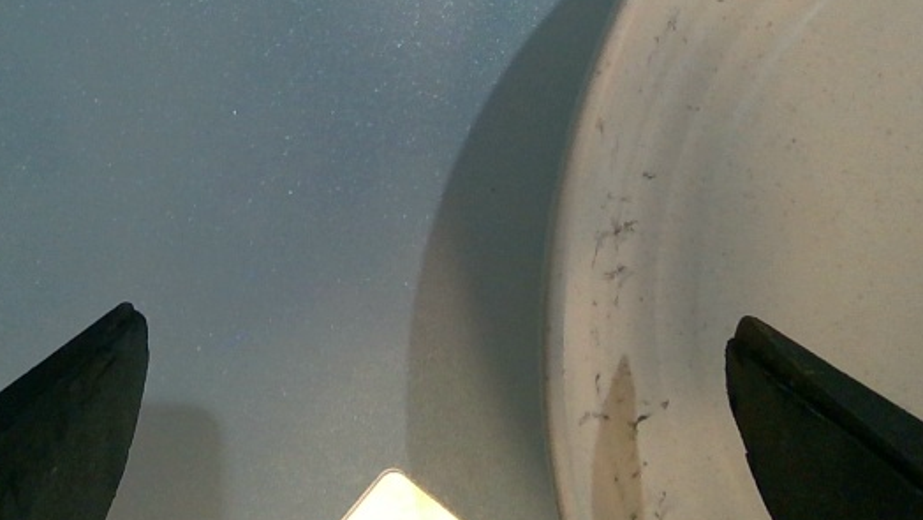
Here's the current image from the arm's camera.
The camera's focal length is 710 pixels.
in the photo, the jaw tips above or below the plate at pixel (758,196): below
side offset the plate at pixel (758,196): right by 6 centimeters
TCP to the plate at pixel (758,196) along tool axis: 3 centimeters
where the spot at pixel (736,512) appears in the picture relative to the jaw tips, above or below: below
